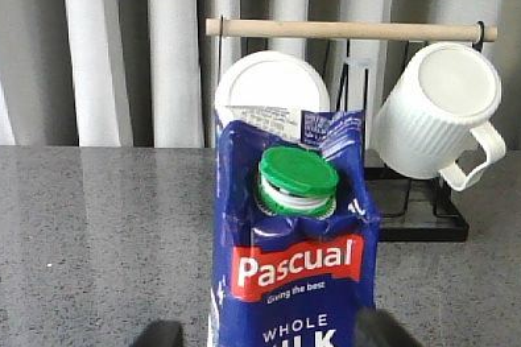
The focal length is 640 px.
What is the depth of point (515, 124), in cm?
79.6
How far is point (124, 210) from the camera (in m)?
0.596
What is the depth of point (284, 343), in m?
0.240
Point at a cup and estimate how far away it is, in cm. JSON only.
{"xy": [443, 99], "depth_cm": 49.0}
